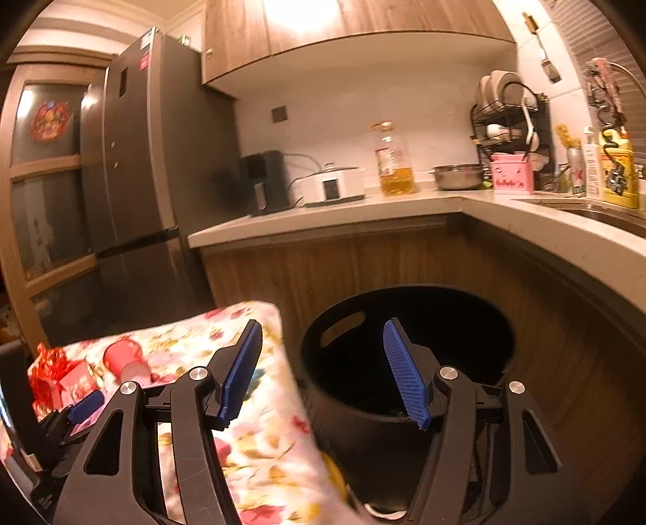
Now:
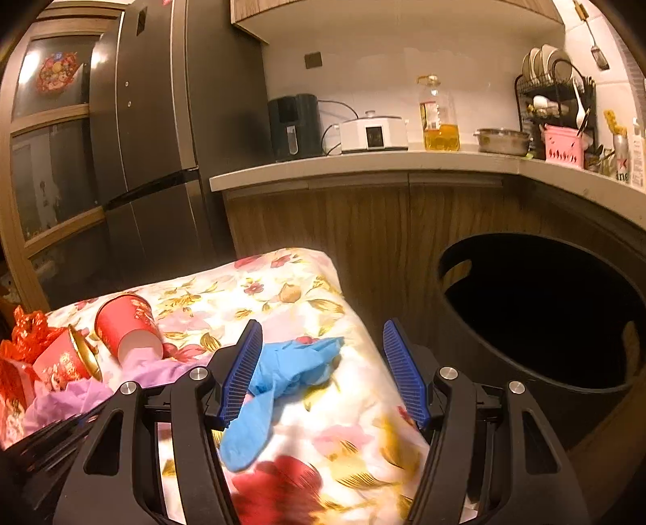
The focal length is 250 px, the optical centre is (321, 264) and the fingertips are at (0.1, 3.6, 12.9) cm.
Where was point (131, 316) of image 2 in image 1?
[129, 353]
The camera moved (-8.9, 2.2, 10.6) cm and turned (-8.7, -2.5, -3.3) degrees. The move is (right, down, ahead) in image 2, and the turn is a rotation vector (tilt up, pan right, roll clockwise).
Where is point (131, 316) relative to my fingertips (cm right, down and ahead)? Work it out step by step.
Match in image 1: (129, 353)
Lens distortion: too large to triangulate
Depth ≈ 18.8 cm
Right of the camera ≈ -18.5 cm
Down from the camera ≈ 5.1 cm
Offset = (right, down, depth) - fingertips = (-18.5, 5.1, 18.8) - (0.1, 3.6, 12.9) = (-18.6, 1.5, 5.9) cm
Between the fingers? no
